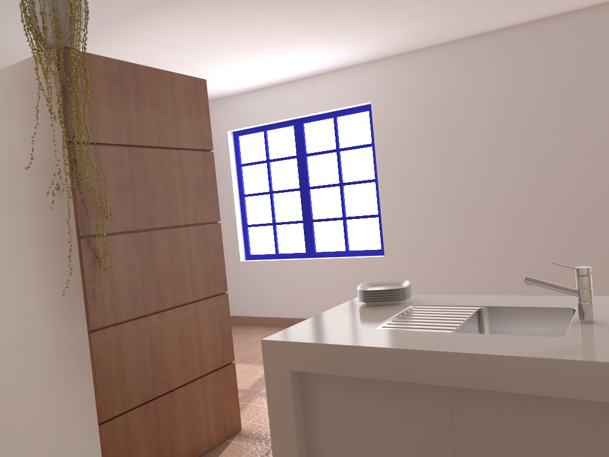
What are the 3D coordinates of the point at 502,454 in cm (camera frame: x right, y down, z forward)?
(55, 63, 146)

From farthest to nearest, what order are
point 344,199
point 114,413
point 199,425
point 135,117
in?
point 344,199, point 199,425, point 135,117, point 114,413

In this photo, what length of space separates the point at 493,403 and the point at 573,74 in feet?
11.0

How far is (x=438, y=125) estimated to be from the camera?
454 cm

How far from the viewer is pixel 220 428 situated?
9.43 feet

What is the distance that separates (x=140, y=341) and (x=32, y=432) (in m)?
0.72

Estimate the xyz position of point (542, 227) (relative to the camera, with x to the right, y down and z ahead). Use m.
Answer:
(1.88, -0.01, 4.17)

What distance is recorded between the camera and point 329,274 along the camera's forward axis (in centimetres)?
523

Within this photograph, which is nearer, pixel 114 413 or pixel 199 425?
pixel 114 413

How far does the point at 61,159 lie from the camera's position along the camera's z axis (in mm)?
2238

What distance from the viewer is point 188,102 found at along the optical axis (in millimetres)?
2818

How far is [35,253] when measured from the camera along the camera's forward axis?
2398 millimetres

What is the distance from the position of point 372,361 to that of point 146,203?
1.44 meters

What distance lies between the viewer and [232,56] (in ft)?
13.9

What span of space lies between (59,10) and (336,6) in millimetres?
1793

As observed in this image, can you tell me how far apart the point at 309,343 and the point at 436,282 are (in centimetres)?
317

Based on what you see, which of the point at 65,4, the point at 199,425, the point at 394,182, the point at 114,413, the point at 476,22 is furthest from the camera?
the point at 394,182

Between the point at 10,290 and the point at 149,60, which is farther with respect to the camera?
the point at 149,60

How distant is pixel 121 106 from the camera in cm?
244

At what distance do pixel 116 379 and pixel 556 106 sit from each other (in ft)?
11.9

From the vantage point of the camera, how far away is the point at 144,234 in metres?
2.51

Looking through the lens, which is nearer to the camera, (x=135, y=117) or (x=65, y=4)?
(x=65, y=4)

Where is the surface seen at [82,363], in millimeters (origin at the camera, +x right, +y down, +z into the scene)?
(-958, 585, 2282)
